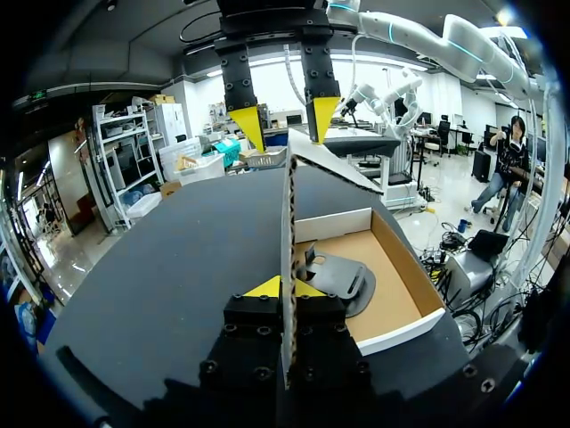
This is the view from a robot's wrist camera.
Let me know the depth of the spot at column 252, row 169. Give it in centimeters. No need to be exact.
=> 136
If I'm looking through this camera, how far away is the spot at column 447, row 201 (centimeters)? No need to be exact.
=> 171
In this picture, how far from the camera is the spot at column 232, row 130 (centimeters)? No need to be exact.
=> 460
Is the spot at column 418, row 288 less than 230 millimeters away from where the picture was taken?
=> Yep
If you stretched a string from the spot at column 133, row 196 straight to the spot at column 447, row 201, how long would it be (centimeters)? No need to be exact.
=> 463
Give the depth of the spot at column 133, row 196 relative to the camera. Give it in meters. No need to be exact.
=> 2.38
